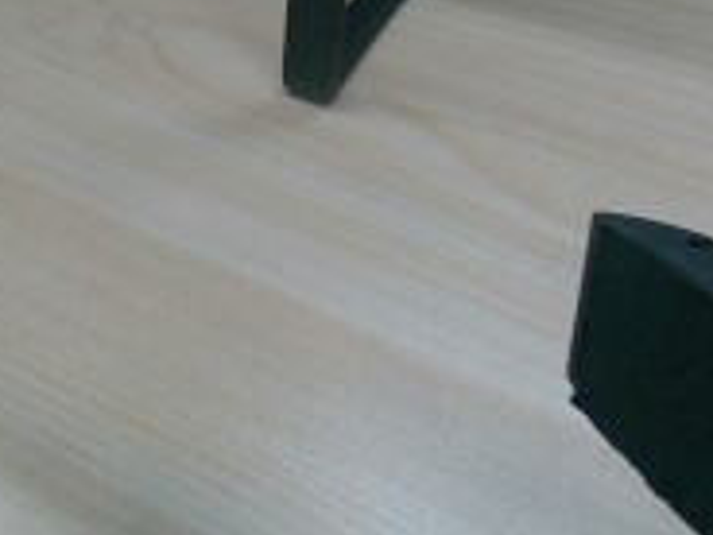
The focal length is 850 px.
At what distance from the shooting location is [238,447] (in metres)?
0.152

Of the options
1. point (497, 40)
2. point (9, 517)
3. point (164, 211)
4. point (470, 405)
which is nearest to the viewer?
point (9, 517)

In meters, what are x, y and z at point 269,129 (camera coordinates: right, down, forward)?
(-0.022, -0.035, 0.215)

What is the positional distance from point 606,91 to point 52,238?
15.5 cm

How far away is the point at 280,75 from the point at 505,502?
0.129 metres

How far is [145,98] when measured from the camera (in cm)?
21.7

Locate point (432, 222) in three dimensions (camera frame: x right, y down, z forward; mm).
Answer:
(16, -10, 200)

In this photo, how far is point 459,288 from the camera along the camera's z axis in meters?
0.187

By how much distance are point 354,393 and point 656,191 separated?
9.8cm

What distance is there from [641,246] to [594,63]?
17.4 cm

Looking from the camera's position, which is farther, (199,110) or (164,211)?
(199,110)

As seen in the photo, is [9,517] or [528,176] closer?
[9,517]

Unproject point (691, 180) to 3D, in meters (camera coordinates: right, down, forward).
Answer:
(0.079, -0.022, 0.224)

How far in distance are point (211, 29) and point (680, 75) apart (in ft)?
0.436

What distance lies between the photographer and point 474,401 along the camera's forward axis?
0.551 ft

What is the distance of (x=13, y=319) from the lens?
0.162 m

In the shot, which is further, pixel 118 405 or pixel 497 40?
pixel 497 40

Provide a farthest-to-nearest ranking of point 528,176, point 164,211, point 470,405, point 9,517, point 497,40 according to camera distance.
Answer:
point 497,40
point 528,176
point 164,211
point 470,405
point 9,517

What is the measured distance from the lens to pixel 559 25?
268mm

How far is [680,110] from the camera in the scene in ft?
0.801

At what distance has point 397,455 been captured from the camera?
157mm

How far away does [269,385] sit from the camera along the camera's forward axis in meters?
0.162

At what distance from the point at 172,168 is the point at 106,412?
0.070 meters
